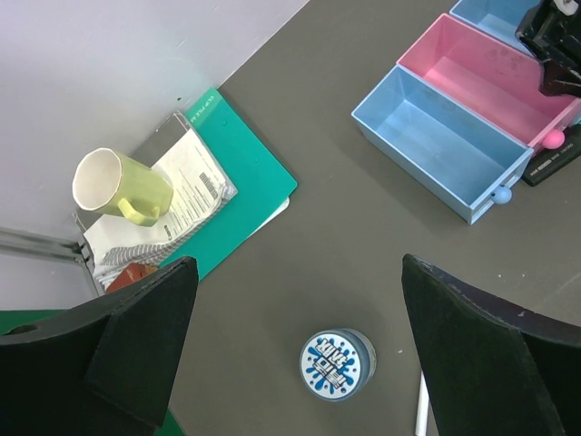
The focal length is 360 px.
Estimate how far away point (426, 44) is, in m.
0.410
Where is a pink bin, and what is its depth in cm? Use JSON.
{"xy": [468, 65], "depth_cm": 42.0}
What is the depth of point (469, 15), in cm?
42.0
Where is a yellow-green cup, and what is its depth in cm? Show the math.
Location: (143, 194)
Endpoints: (115, 214), (131, 159)
Size in the image = √((131 − 115)² + (214 − 159)²) = 57 px
Real size ≈ 7.4 cm
Distance = focal length × real size ÷ size in the image = 360 × 7.4 ÷ 57 = 46.7 cm
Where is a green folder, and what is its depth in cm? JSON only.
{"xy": [263, 182], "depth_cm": 49.1}
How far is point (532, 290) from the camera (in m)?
0.350
